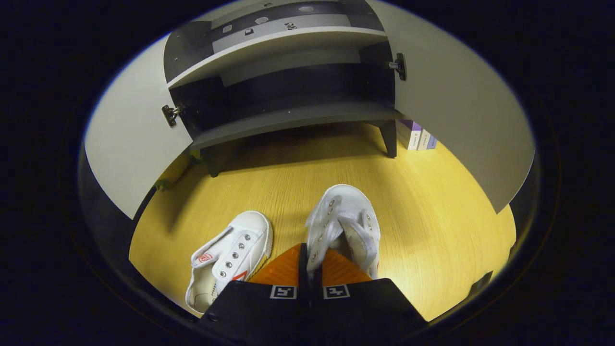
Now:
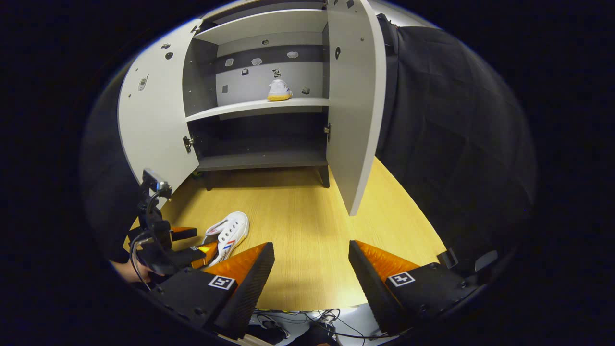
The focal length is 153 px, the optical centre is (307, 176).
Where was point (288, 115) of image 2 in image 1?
[315, 66]
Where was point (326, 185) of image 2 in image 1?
[392, 154]
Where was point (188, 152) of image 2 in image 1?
[172, 125]
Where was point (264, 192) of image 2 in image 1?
[294, 171]
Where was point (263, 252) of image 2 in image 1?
on the gripper
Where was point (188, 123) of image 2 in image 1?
[172, 89]
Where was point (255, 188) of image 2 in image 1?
[281, 166]
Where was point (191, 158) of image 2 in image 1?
[178, 134]
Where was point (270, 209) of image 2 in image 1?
[308, 199]
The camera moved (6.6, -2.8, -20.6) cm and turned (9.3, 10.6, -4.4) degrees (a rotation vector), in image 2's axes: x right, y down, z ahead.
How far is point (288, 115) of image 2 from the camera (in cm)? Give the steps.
Match in image 1: (315, 66)
Lens distortion: too large to triangulate
Depth ≈ 66.2 cm
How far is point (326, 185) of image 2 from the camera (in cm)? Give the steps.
Match in image 1: (392, 154)
Lens distortion: too large to triangulate
Depth ≈ 55.5 cm
